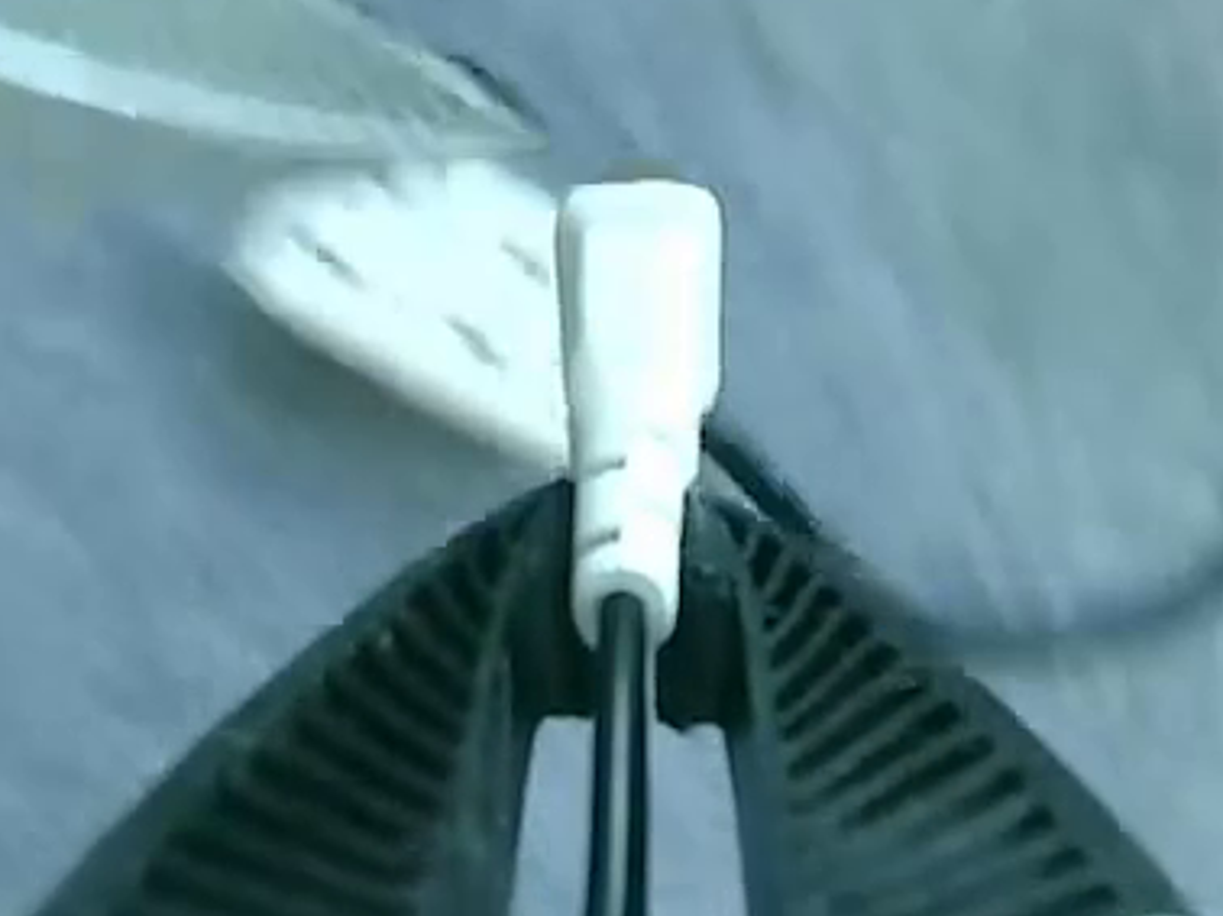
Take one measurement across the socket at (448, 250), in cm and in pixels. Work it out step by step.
True size ≈ 3.1 cm
Endpoints: (379, 383), (493, 165)
Apparent size = √((493 - 379)² + (383 - 165)²) = 246 px
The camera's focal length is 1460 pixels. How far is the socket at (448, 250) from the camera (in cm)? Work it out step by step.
Depth = focal length · true size / apparent size = 1460 · 3.1 / 246 = 18.4 cm
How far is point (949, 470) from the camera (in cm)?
19.7
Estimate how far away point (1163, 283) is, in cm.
20.7
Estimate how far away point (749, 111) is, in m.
0.21
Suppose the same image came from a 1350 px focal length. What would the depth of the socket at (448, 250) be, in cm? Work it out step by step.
Depth = focal length · true size / apparent size = 1350 · 3.1 / 246 = 17.0 cm
